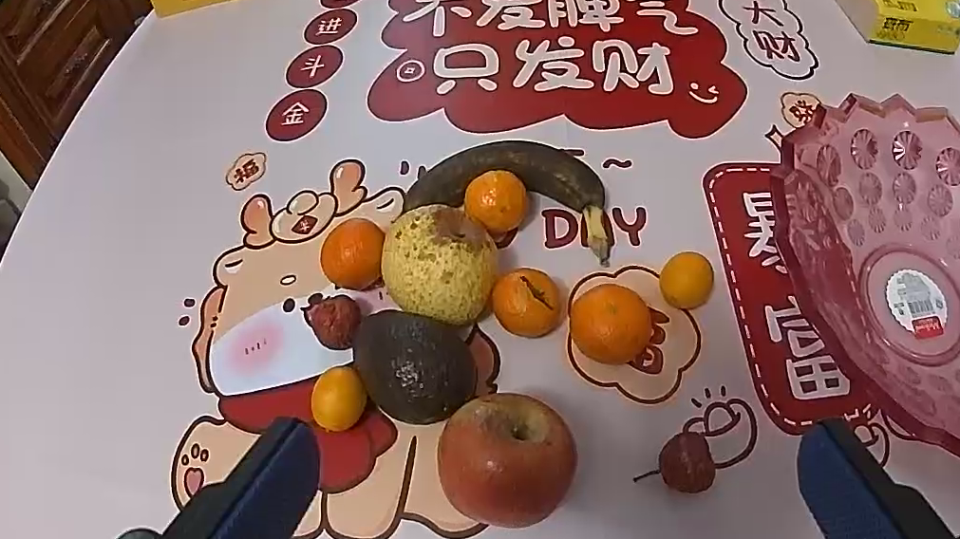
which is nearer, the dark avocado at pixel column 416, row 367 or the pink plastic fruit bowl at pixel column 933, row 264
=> dark avocado
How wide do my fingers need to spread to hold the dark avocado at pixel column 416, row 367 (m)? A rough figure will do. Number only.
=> 0.06
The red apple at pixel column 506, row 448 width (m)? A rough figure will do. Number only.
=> 0.06
